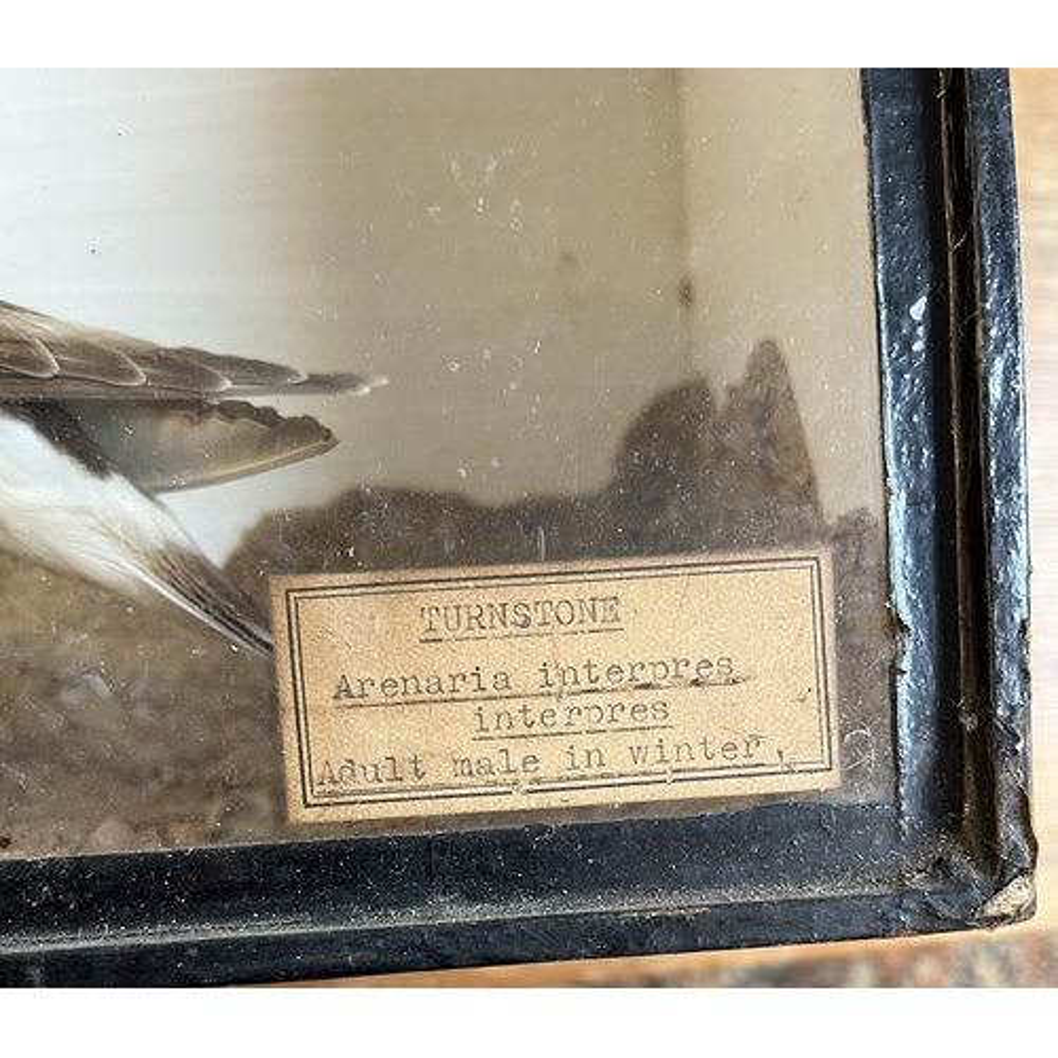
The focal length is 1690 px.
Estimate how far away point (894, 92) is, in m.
0.192
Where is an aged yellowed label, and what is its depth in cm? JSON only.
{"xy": [557, 684], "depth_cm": 19.0}
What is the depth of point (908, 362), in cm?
19.2
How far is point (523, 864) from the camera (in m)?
0.192
